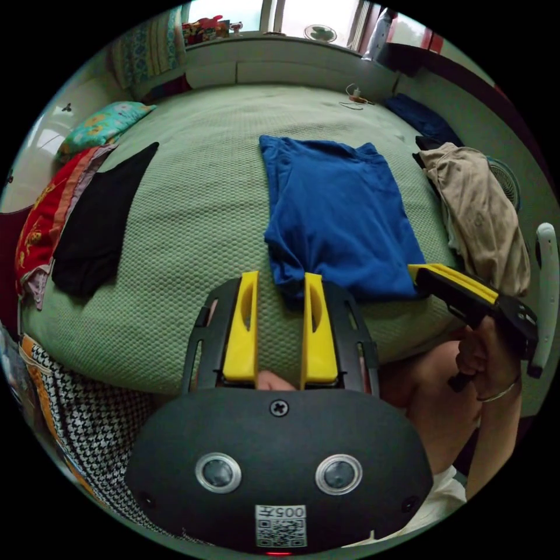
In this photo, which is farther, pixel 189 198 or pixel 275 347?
pixel 189 198

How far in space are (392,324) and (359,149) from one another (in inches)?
17.07

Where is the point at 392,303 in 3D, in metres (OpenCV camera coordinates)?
(0.182, 0.032, 0.233)

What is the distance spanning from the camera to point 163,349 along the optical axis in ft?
0.650

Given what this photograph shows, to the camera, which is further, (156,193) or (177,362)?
(156,193)

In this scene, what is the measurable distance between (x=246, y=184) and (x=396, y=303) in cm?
34.3

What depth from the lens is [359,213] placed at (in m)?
0.256

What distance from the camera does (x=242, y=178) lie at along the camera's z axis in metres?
0.277

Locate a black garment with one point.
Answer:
[96,221]

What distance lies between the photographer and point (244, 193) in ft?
0.876

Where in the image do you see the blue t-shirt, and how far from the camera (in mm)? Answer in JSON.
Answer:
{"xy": [341, 215], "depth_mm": 249}

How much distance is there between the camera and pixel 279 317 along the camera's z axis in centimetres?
22.1

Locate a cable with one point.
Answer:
[353,96]

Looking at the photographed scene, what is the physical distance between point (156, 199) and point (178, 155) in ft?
0.504

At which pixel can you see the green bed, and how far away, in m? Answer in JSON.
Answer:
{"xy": [193, 221], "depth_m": 0.244}

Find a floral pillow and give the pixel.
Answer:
[99,125]

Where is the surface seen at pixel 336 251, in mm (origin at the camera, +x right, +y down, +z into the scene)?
(81, -48, 230)

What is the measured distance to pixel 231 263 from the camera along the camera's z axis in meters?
0.232

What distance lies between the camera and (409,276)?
0.230 metres

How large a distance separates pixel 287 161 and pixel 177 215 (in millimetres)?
232

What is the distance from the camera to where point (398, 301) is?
23.4 centimetres
